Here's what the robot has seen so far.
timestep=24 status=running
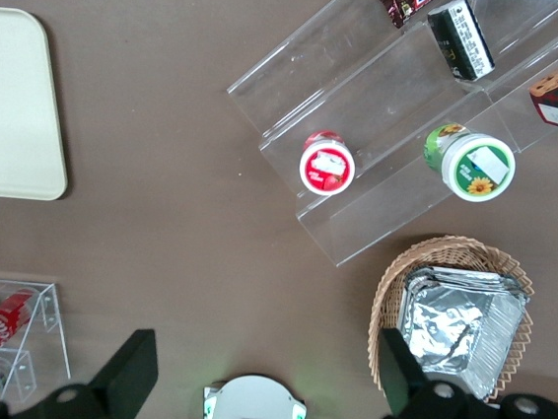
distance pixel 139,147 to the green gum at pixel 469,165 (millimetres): 449
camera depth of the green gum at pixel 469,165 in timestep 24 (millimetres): 305
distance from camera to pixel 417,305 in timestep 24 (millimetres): 553
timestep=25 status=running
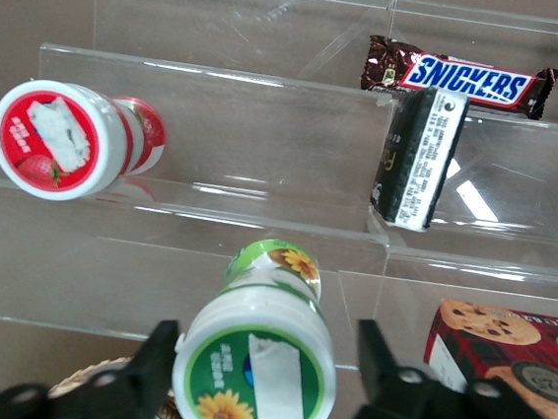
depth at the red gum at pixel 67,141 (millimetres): 175
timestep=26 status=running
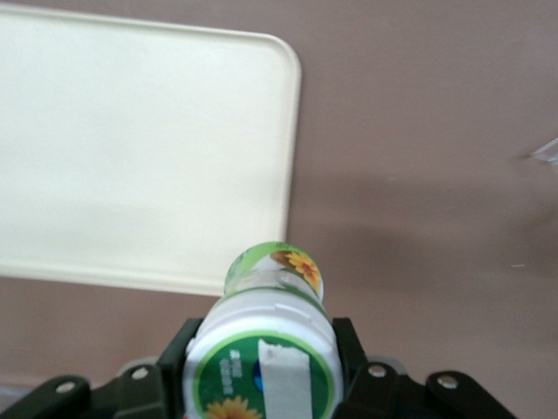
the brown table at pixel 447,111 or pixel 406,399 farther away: brown table at pixel 447,111
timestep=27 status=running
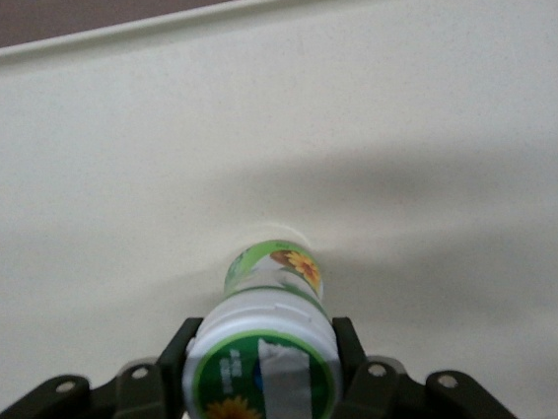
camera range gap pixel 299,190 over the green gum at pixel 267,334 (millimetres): 76
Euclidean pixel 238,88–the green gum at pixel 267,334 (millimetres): 119
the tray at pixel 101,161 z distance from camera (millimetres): 195
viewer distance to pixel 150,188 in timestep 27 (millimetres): 197
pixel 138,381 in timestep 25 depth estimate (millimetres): 111
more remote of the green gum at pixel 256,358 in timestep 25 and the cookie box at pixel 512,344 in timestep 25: cookie box
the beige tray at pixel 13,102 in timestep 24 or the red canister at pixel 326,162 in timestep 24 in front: red canister
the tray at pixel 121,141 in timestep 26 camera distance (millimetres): 380
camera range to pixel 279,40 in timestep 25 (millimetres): 319
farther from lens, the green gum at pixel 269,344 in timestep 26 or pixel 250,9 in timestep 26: pixel 250,9 in timestep 26
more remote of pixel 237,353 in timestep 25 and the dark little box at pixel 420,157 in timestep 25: dark little box at pixel 420,157 in timestep 25
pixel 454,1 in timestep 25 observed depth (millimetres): 305
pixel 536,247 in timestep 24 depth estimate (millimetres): 569
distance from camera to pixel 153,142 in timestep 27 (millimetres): 192
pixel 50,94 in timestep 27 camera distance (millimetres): 189
